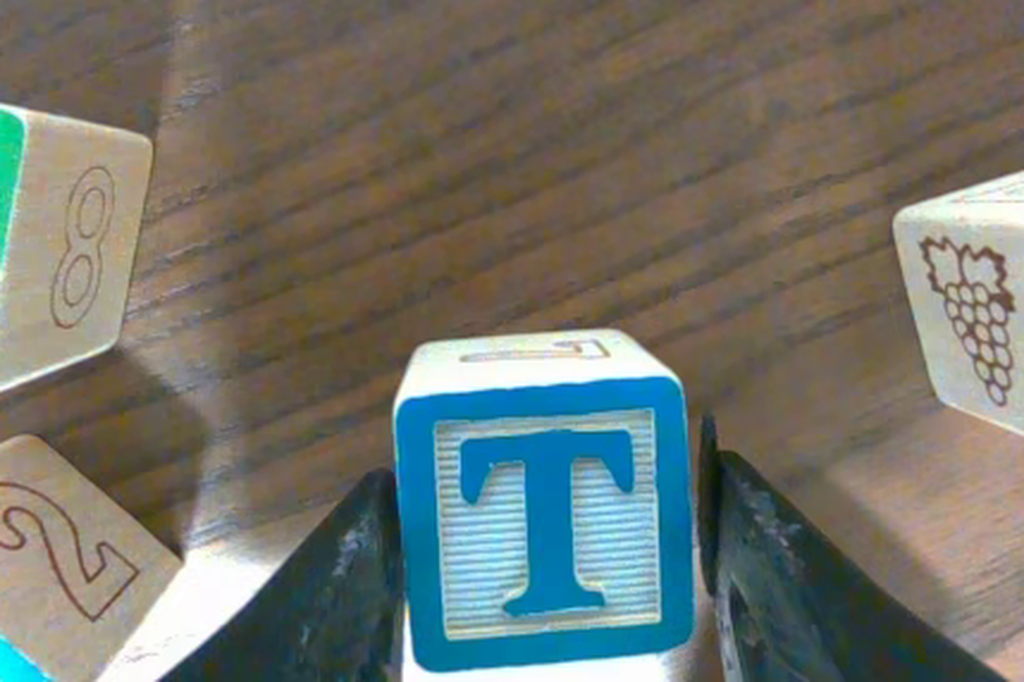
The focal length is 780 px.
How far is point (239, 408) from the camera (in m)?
0.106
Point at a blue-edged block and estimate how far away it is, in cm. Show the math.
Location: (547, 559)
Edges: (402, 510), (688, 487)
Span in pixels = √((688 − 402)² + (510 − 487)²) = 287 px
Actual span ≈ 2.9 cm
Depth = focal length × actual span ÷ span in pixels = 780 × 2.9 ÷ 287 = 7.9 cm
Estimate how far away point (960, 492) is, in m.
0.115
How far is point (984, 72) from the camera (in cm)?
11.2
